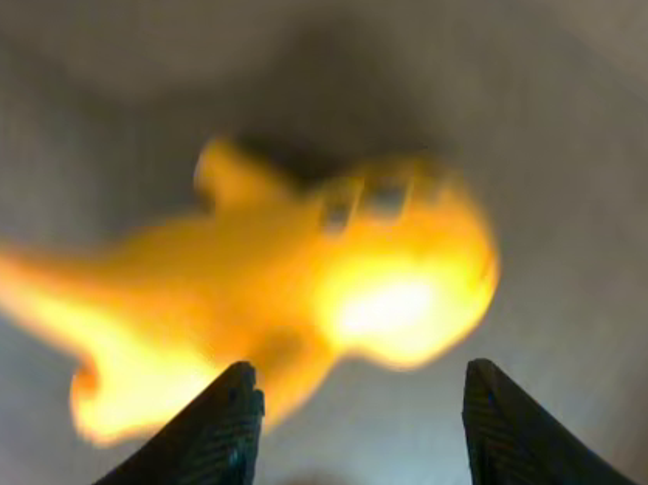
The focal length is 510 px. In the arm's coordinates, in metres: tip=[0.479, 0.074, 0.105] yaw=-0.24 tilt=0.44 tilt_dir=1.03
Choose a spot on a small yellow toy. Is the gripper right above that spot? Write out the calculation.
Small yellow toy: at (304, 278)
Going straight down, the gripper lands at: (334, 308)
Gap right in the image ≈ -0.009 m
Gap up in the image ≈ 0.009 m
Image right, in the arm's axes = (cos(yaw), sin(yaw)) = (cos(-0.24), sin(-0.24)) = (0.971, -0.238)
Image up, in the arm's axes = (-sin(yaw), cos(yaw)) = (0.238, 0.971)
Move = gap right × image right + gap up × image up = -0.009 × (0.971, -0.238) + 0.009 × (0.238, 0.971) = (-0.007, 0.011) m
New position = tip + move = (0.479, 0.074) + (-0.007, 0.011) = (0.472, 0.085) m
Distance to move = √((-0.007)² + 0.011²) = 0.013 m
Lined up (within 0.02 m)? 0.013 < 0.02, so yes
